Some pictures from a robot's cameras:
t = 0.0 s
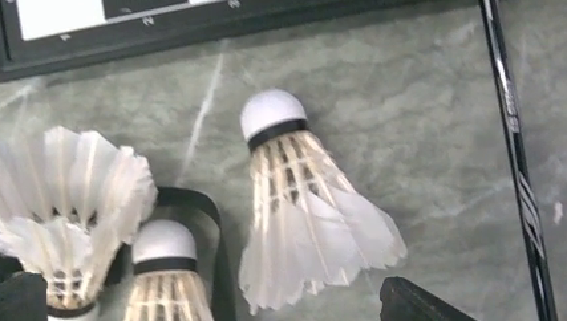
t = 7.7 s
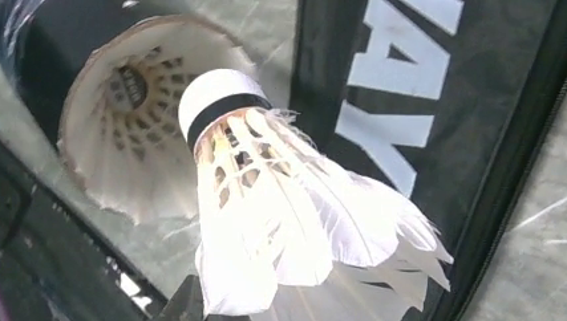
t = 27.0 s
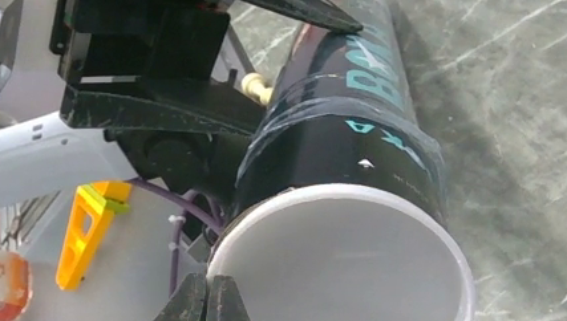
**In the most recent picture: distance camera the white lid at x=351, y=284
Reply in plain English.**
The distance between the lens and the white lid at x=351, y=284 is 5.7 in.

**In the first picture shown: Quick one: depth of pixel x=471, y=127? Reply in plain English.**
Along the camera's viewing axis, pixel x=471, y=127 is 9.9 in out.

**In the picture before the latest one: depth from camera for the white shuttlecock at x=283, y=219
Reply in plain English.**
The depth of the white shuttlecock at x=283, y=219 is 4.9 in.

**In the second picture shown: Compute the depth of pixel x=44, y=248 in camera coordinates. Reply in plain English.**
Pixel x=44, y=248 has a depth from the camera of 16.5 in.

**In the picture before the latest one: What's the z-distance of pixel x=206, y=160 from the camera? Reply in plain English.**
Relative to the camera, pixel x=206, y=160 sits at a depth of 5.8 in.

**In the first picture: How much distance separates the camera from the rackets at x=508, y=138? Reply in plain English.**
The rackets at x=508, y=138 lie at roughly 8.8 in from the camera.

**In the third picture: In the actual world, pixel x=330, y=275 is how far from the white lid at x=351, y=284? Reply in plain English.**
Measured in 3D, the distance from pixel x=330, y=275 to the white lid at x=351, y=284 is 0.2 in.

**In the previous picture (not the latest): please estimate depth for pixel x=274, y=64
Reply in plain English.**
From the lens, pixel x=274, y=64 is about 13.7 in away.

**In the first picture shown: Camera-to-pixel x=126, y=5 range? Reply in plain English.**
The distance between the camera and pixel x=126, y=5 comes out to 9.3 in.

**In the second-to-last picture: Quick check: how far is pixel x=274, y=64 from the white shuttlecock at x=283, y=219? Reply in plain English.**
Pixel x=274, y=64 and the white shuttlecock at x=283, y=219 are 9.1 in apart.

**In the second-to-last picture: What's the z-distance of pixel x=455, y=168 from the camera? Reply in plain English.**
The camera is separated from pixel x=455, y=168 by 11.5 in.

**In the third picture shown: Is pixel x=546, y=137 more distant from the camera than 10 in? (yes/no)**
yes

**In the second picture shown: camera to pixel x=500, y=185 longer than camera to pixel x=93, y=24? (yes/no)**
yes

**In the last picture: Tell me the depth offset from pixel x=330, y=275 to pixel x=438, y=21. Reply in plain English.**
Pixel x=438, y=21 is more remote from the camera than pixel x=330, y=275 by 12.7 in.

